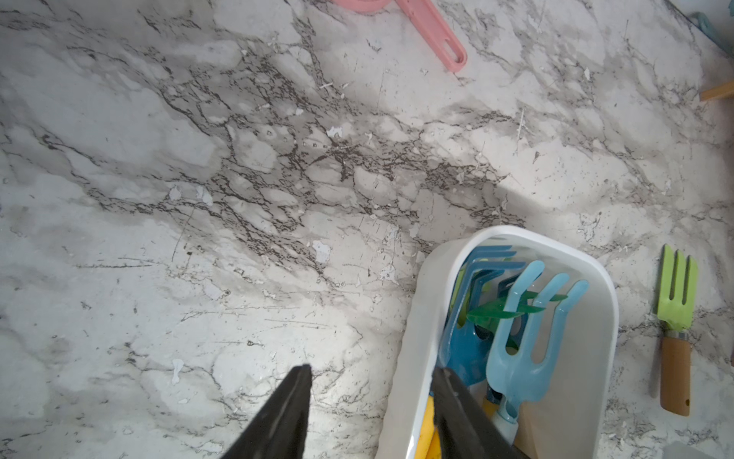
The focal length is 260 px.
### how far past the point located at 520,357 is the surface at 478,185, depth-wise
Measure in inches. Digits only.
2.3

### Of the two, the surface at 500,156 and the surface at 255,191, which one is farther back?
surface at 500,156

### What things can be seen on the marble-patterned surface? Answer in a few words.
White bin of toy tools, green fork, pink item

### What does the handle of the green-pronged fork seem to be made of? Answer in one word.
Wood

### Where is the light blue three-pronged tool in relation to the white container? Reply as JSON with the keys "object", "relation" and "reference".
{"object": "light blue three-pronged tool", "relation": "in", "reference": "white container"}

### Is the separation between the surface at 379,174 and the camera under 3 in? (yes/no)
no

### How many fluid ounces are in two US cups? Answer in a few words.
16 fluid ounces

